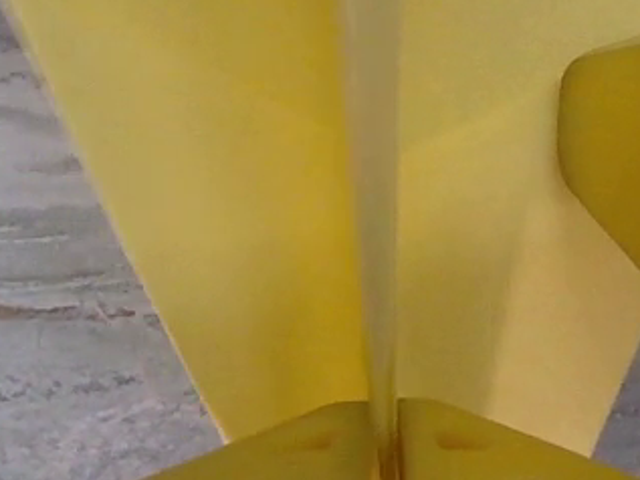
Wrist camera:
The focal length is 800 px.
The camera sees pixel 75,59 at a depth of 4.2 inches.
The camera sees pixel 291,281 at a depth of 4.4 inches.
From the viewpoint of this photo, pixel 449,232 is 4.2 inches away.
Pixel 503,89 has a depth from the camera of 4.0 inches.
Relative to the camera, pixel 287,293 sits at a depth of 4.5 inches.
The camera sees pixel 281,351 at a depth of 4.6 inches.
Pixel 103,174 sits 4.5 inches from the camera.
